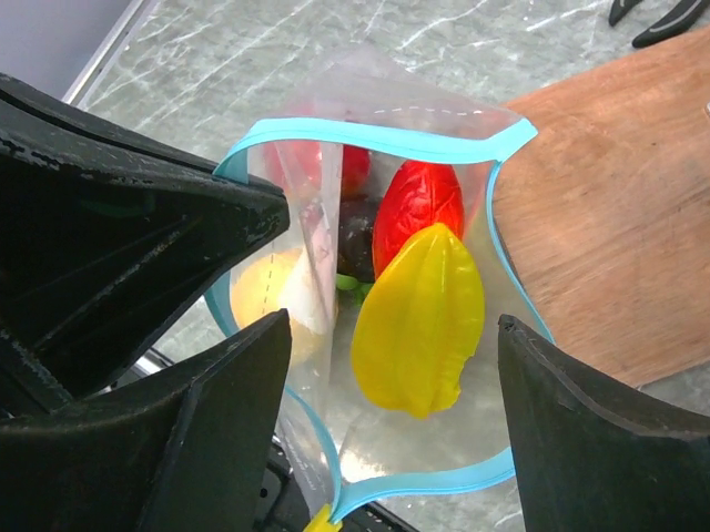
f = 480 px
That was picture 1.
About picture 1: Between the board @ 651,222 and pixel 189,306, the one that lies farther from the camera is the board @ 651,222.
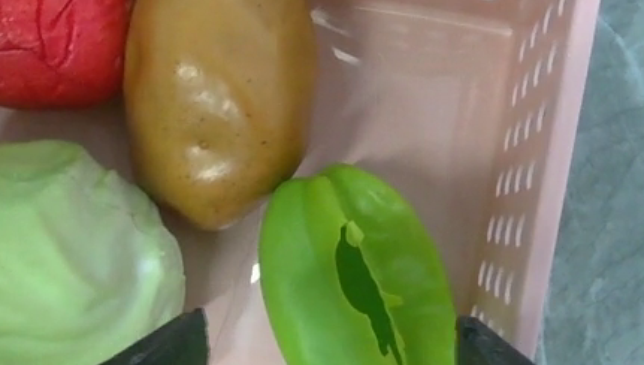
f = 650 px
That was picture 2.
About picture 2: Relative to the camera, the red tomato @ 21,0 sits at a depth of 19.3 centimetres.
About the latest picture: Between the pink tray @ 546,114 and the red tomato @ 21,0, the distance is 14.8 centimetres.
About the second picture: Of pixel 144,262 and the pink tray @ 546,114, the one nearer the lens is the pink tray @ 546,114.
